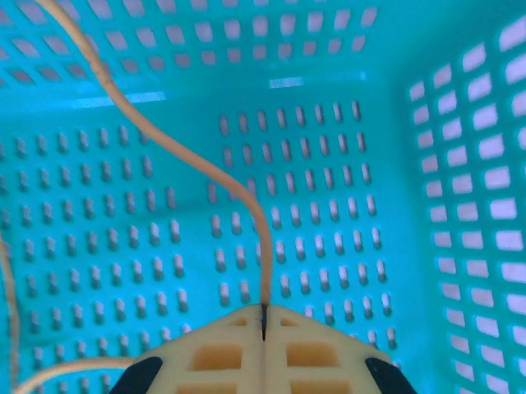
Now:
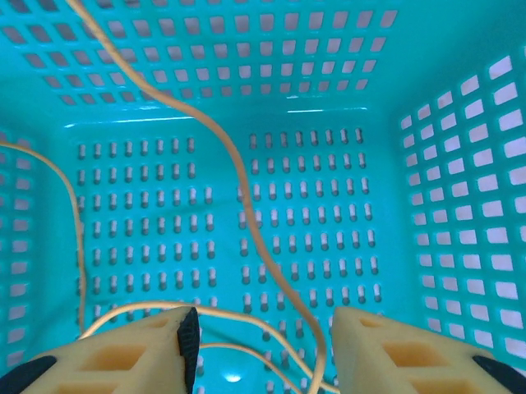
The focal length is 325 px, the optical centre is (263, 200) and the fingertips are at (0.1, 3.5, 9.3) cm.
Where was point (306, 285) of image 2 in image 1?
[299, 301]
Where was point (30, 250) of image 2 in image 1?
out of view
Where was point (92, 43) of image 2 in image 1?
out of view
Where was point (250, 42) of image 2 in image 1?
out of view
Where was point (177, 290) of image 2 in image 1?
[140, 319]
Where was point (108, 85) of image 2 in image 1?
[17, 61]
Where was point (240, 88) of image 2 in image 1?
[201, 56]
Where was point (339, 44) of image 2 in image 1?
out of view
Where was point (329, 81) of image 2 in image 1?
[317, 41]
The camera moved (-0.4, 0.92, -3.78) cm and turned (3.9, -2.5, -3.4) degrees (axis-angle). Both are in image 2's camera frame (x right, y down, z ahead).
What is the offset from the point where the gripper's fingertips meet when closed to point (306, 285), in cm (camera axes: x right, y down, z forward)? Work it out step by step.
Match in image 1: (299, 301)
Lens distortion: small
With the camera's turn undone = (299, 301) rotated by (-3.9, 2.5, 3.4) degrees = (308, 329)
Disparity in y = 329 - 285 = 44 px
Pixels from centre = 329 - 200 = 129 px
Depth = (focal length * move down - pixels from centre * move ahead) / disparity = (325 * 0.92 - 129 * (-3.78)) / 44 = (299 - (-487.62)) / 44 = 786.62 / 44 = 17.9 cm
Right of the camera = (x - centre x) * depth / focal length = (306 - 263) * 17.9 / 325 = 2.4 cm
Down from the camera = (y - centre y) * depth / focal length = (285 - 200) * 17.9 / 325 = 4.7 cm
Offset = (right, down, depth) - fingertips = (2.4, 4.7, 17.9) - (0.1, 3.5, 9.3) = (2.3, 1.2, 8.6) cm
Between the fingers? no
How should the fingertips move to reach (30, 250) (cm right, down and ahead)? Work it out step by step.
Match in image 1: out of view, so can't triangulate
Estimated depth ≈ 16.3 cm
Right of the camera = (x - centre x) * depth / focal length = (30 - 263) * 16.3 / 325 = -11.7 cm
Down from the camera = (y - centre y) * depth / focal length = (250 - 200) * 16.3 / 325 = 2.5 cm
Offset = (right, down, depth) - fingertips = (-11.7, 2.5, 16.3) - (0.1, 3.5, 9.3) = (-11.8, -1.0, 7.0) cm
Between the fingers? no
